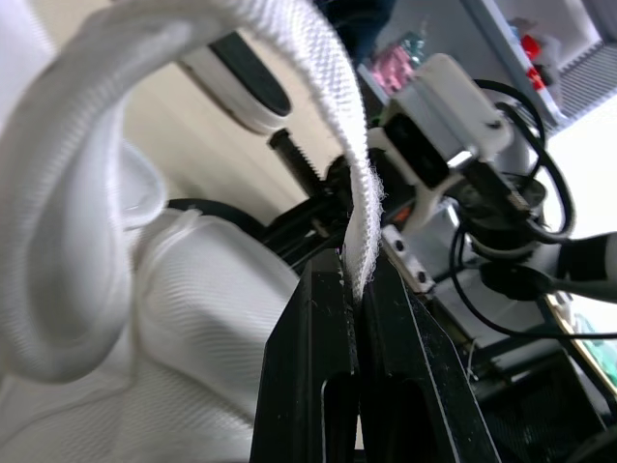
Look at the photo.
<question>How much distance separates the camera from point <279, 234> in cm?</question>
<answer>18.5</answer>
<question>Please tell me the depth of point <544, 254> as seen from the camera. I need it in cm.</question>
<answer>32.6</answer>
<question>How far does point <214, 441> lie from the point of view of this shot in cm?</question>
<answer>8.2</answer>
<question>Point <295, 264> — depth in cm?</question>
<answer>18.8</answer>
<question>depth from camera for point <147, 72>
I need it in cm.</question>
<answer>7.0</answer>
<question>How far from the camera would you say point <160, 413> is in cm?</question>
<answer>8.5</answer>
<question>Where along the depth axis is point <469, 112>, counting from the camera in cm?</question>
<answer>15.0</answer>
